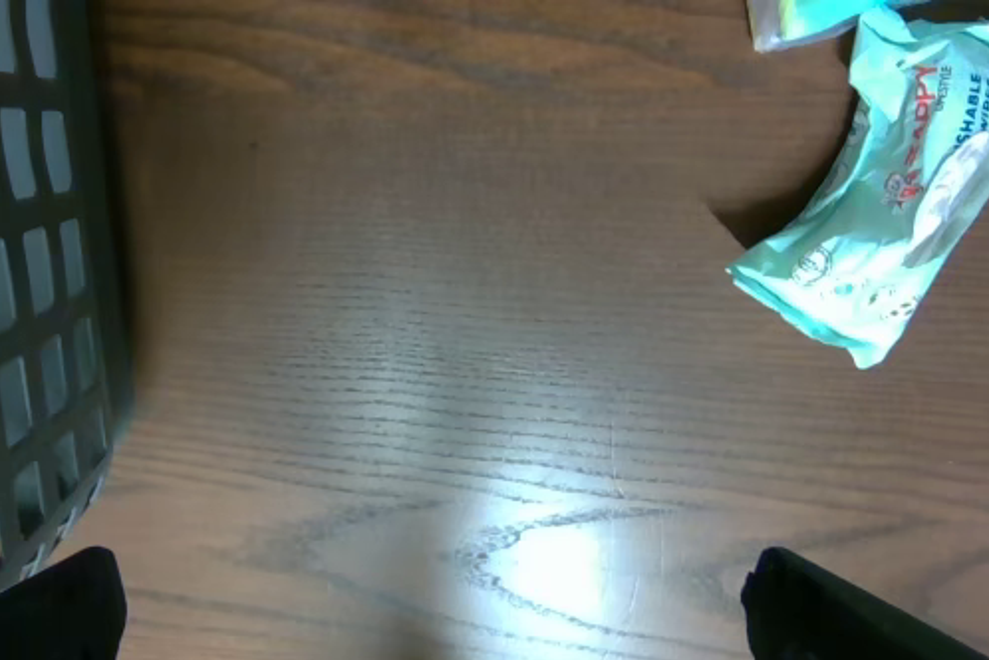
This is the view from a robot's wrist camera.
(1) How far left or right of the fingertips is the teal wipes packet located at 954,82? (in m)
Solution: 0.163 meters to the right
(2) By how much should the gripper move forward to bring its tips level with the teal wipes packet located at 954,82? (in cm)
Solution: 14.4 centimeters
